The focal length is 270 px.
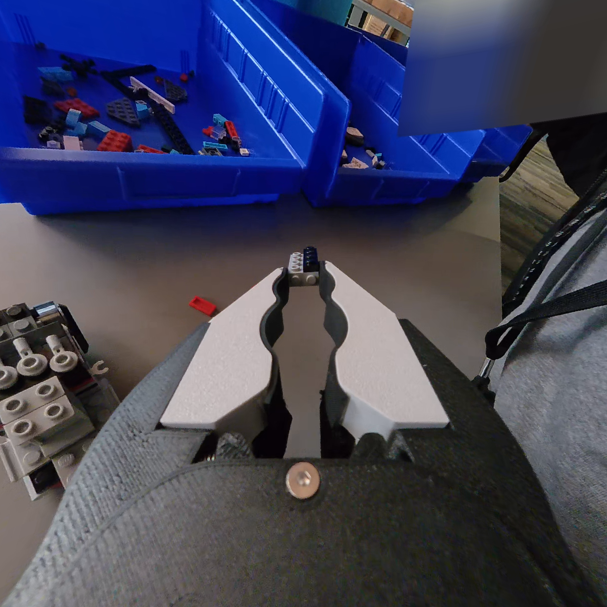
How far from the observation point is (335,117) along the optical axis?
0.714 feet

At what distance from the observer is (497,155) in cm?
47.6

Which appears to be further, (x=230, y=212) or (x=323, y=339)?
(x=230, y=212)

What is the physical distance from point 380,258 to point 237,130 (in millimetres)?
223

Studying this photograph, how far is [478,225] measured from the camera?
1.344 ft

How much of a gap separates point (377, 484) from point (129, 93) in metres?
0.401

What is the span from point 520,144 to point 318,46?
0.362 m

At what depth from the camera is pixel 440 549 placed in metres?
0.043

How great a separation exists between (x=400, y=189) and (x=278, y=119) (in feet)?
0.487

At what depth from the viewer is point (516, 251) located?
7.265 ft

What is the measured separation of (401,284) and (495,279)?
15.7 centimetres

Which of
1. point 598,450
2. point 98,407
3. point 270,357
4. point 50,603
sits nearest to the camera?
point 50,603

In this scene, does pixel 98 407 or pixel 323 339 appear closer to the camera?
pixel 98 407

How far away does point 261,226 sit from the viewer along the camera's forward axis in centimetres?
24.9

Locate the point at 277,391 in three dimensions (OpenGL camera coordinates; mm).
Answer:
(-16, -53, -167)

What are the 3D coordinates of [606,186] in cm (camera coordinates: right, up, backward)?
(23.0, 9.0, -20.6)

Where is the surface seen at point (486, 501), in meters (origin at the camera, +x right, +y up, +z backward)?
(0.034, -0.037, -0.052)

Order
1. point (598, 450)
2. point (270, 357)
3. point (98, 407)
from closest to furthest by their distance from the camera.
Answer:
point (270, 357) → point (98, 407) → point (598, 450)

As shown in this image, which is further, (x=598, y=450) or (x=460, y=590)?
(x=598, y=450)

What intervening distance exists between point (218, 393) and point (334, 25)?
53.5cm

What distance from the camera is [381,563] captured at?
42 mm

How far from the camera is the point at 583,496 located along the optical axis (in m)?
0.143

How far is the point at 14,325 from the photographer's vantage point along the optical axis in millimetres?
113
